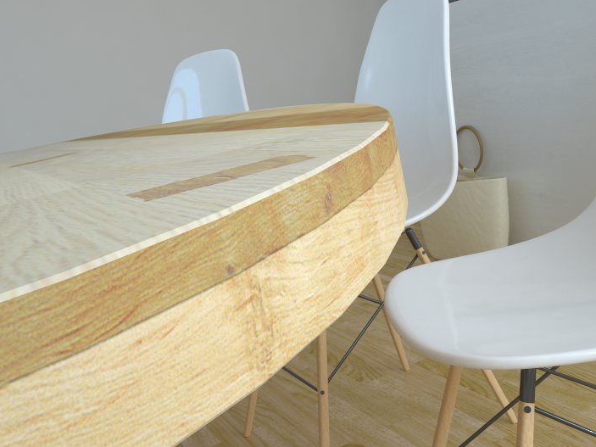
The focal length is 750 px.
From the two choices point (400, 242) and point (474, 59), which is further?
point (400, 242)

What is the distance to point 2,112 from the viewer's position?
4.30 metres

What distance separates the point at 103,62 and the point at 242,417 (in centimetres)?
320

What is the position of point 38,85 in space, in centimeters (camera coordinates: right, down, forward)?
(-150, -80, 436)

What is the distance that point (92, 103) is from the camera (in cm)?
450

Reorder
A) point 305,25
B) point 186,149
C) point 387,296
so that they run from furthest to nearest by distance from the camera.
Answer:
point 305,25 > point 387,296 > point 186,149

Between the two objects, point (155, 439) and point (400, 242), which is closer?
point (155, 439)

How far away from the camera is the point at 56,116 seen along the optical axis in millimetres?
4417

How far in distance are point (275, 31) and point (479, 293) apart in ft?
13.8

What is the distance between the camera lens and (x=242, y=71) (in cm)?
487

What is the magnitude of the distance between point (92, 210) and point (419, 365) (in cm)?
165

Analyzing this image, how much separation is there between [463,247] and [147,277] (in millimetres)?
2449

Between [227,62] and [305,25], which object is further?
[305,25]

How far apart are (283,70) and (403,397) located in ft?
11.6

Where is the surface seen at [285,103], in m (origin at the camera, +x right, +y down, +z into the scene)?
(-0.08, -0.80, 5.01)

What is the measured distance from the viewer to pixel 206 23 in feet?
15.5

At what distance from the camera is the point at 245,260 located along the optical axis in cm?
28

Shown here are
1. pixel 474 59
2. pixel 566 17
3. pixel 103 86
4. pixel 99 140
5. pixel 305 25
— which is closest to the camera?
pixel 99 140

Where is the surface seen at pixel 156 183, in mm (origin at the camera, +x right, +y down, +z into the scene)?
(-77, -22, 411)

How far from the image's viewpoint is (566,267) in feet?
3.24

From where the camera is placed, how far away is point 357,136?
444 mm

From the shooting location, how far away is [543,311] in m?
0.87

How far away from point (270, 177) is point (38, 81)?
14.3 ft
